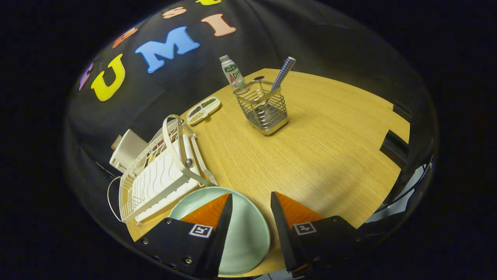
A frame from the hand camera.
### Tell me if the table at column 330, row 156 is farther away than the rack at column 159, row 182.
Nope

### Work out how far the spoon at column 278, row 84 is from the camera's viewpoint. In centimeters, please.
That's 18.7 cm.

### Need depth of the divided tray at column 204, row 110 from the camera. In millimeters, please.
Maybe 473 mm.

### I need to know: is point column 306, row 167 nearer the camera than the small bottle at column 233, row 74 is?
Yep

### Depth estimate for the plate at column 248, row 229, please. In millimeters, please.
Close to 145 mm.

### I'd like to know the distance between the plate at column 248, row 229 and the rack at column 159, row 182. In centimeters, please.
About 30.6 cm.

